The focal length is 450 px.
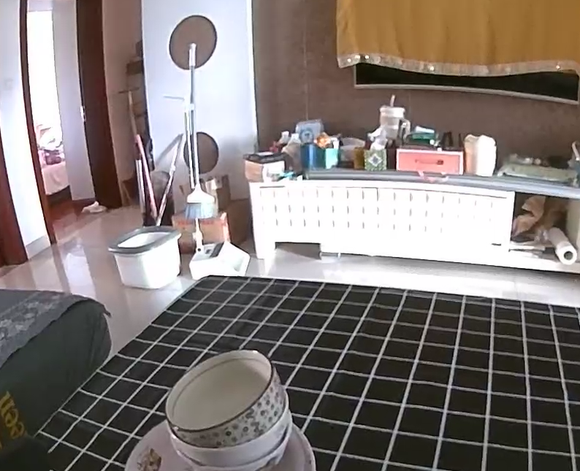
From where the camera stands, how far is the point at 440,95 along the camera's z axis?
2003 mm

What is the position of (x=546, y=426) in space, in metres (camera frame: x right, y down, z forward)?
(0.285, 0.205, 0.405)

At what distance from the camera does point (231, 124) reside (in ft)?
7.88

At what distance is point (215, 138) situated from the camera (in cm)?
245.3

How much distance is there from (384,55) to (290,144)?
1.995 feet

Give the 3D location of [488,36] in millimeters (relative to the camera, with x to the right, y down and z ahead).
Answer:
(823, -966, 1765)

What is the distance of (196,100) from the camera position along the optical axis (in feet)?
7.94

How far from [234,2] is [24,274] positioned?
6.647 feet

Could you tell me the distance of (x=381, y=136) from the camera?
6.076 ft

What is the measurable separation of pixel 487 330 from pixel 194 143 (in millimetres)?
1621

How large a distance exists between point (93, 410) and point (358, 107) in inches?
76.55

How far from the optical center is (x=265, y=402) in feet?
1.08

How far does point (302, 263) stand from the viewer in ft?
6.74

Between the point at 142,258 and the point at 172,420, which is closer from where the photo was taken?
the point at 172,420

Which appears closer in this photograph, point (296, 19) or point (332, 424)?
point (332, 424)

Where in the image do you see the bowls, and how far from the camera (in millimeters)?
(231, 419), 315 millimeters

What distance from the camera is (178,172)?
2.54 meters

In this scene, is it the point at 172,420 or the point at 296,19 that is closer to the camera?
the point at 172,420
